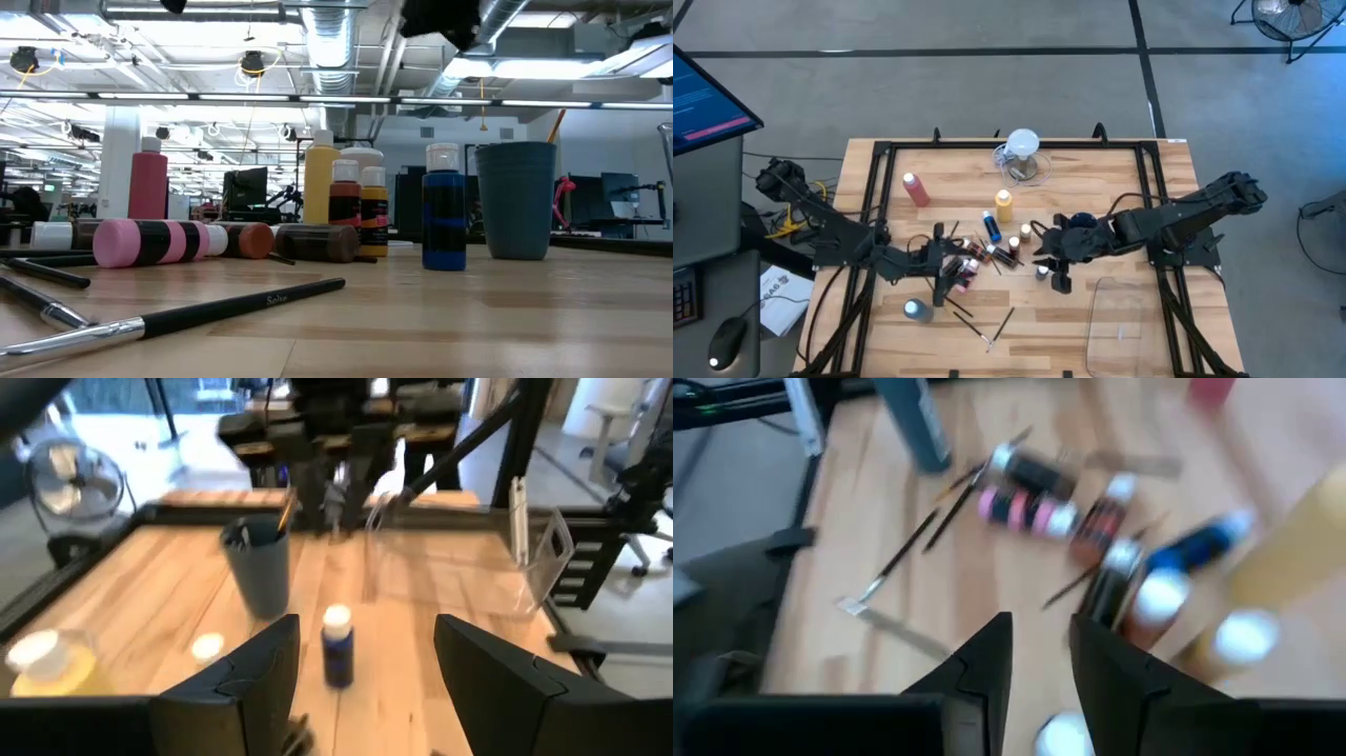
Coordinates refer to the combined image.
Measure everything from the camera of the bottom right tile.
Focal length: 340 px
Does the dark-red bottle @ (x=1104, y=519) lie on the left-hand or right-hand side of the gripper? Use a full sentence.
Compared with the jaws, the dark-red bottle @ (x=1104, y=519) is off to the right.
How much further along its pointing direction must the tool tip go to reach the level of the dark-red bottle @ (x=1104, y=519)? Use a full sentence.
Ignoring sideways offset, the dark-red bottle @ (x=1104, y=519) is ahead of the fingertips along the gripper's axis by 0.230 m.
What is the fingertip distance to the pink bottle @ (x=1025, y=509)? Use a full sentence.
The gap between the jaw tips and the pink bottle @ (x=1025, y=509) is about 0.248 m.
